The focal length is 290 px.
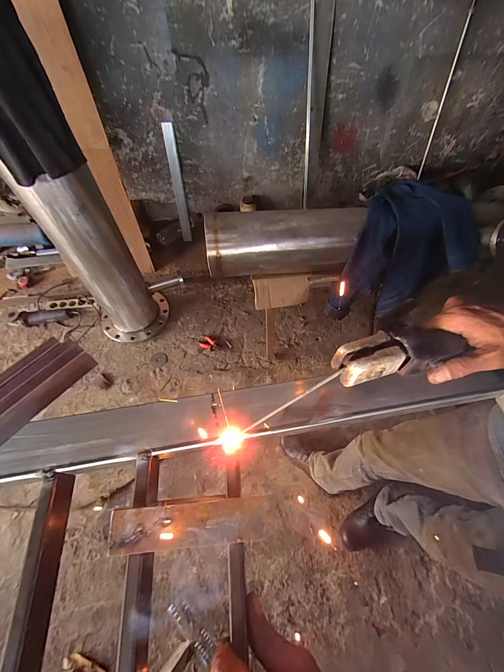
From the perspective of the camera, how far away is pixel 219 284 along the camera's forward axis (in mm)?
1722

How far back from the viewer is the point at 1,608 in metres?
1.032

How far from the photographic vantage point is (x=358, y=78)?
1.381 meters

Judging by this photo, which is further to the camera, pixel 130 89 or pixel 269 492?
pixel 130 89

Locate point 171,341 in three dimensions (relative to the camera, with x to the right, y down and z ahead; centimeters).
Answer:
(-39.3, 2.8, 151.8)

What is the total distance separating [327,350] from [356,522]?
28.67 inches

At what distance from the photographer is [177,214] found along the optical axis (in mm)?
2042

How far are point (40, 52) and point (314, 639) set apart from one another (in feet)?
7.048

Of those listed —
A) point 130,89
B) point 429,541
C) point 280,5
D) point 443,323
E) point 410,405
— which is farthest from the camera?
point 130,89

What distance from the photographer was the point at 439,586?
3.220 ft

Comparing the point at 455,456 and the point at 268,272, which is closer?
the point at 455,456

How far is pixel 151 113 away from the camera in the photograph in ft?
4.867

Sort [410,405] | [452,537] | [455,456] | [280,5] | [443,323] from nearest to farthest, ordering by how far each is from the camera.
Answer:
[443,323]
[410,405]
[455,456]
[452,537]
[280,5]

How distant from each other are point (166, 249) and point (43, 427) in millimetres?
1805

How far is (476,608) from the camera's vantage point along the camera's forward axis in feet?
3.125

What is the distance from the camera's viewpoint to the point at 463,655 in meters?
0.900

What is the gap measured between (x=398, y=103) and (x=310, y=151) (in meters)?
0.508

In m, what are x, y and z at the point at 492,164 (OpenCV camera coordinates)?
(1.456, -1.036, 1.614)

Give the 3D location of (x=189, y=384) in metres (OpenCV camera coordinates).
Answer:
(-0.280, 0.226, 1.404)

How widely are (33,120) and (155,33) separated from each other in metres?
0.884

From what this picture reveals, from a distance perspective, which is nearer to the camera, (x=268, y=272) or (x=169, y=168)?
(x=268, y=272)

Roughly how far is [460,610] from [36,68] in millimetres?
1978

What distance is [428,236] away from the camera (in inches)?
36.97
